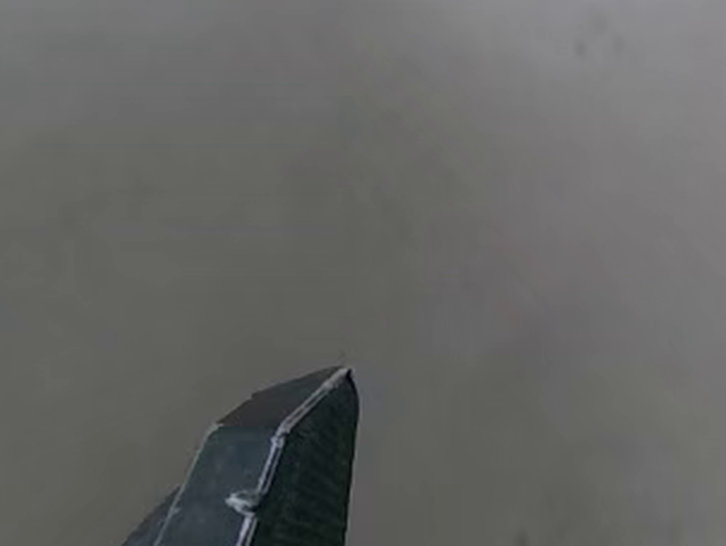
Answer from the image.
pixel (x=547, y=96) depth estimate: 23 cm
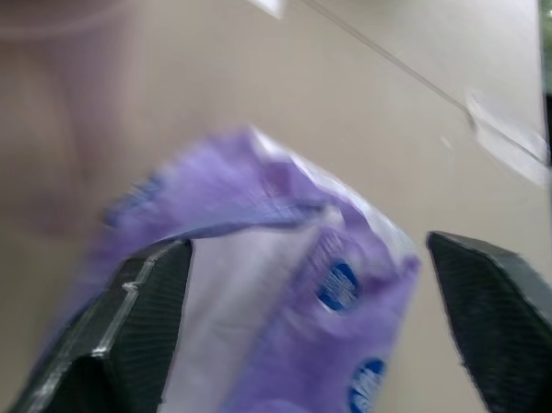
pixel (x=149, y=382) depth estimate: 7 cm
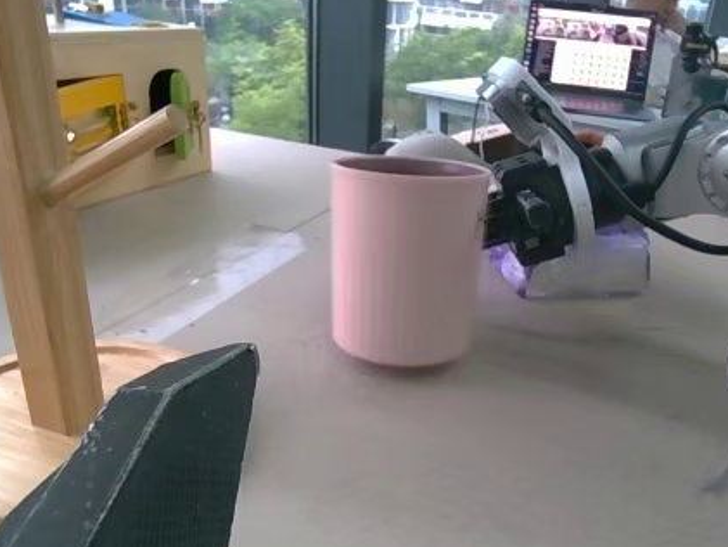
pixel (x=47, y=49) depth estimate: 23 cm
